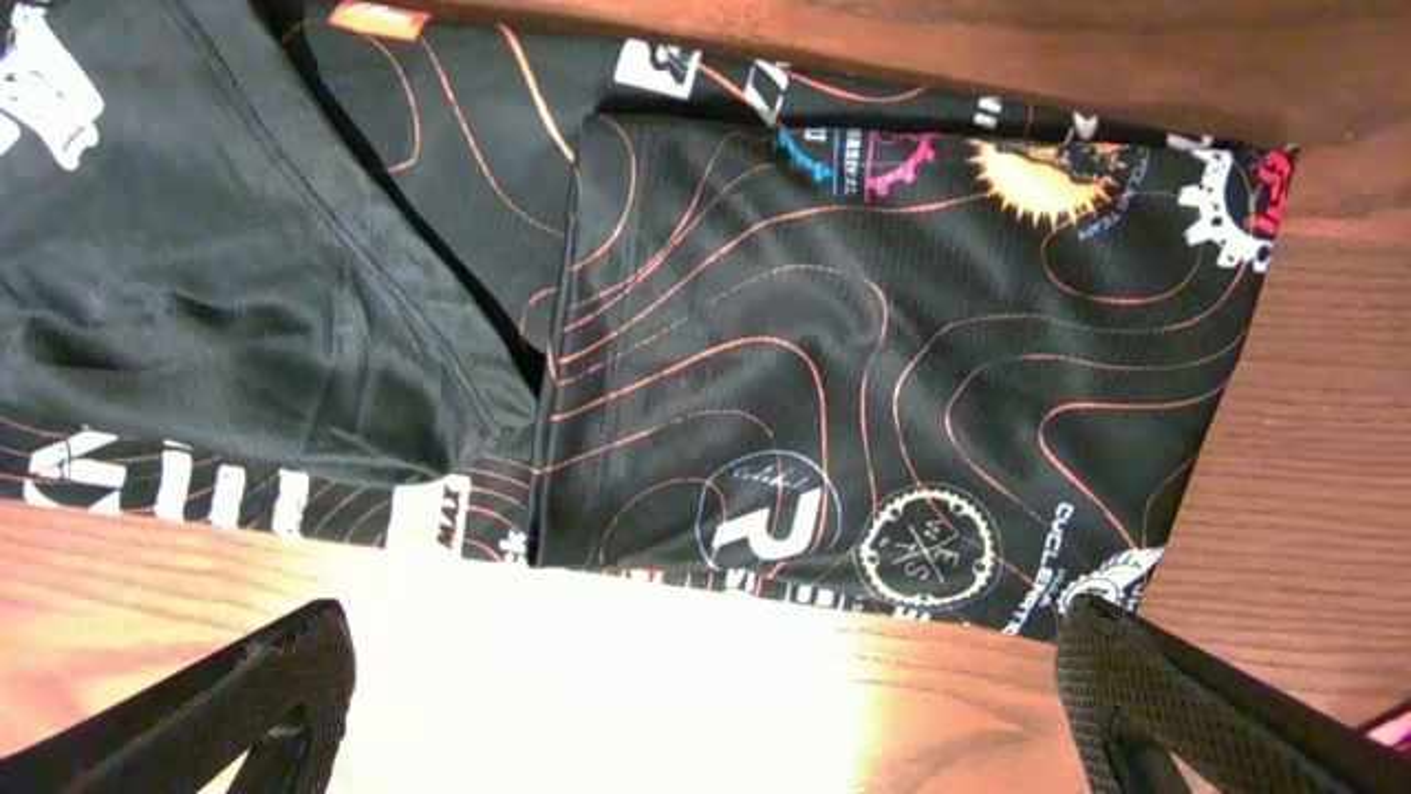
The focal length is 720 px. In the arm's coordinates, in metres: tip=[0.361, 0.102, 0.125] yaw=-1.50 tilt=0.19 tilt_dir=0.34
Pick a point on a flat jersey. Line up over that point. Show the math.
Flat jersey: pixel (882, 376)
Spot straight below the gripper: (722, 413)
Gap right in the picture ≈ 0.045 m
Gap up in the picture ≈ 0.012 m
Picture right, in the arm's axes = (cos(yaw), sin(yaw)) = (cos(-1.50), sin(-1.50)) = (0.071, -0.997)
Picture up, in the arm's axes = (-sin(yaw), cos(yaw)) = (0.997, 0.071)
Move = gap right * picture right + gap up * picture up = 0.045 * (0.071, -0.997) + 0.012 * (0.997, 0.071) = (0.015, -0.044) m
Goal = tip + move = (0.361, 0.102) + (0.015, -0.044) = (0.376, 0.058) m
Distance to move = sqrt(0.015^2 + (-0.044)^2) = 0.046 m
Already lined up (within 0.02 m)? 0.046 >= 0.02, so no
